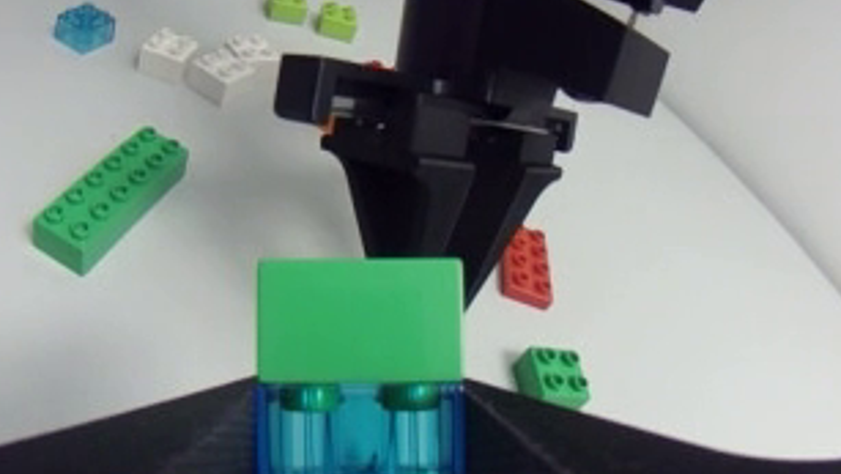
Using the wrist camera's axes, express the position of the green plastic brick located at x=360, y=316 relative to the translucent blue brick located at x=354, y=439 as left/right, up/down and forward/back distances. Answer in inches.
Right: 0.0 in, up: 0.8 in and forward: 0.1 in
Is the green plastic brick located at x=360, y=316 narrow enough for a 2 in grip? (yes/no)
Yes
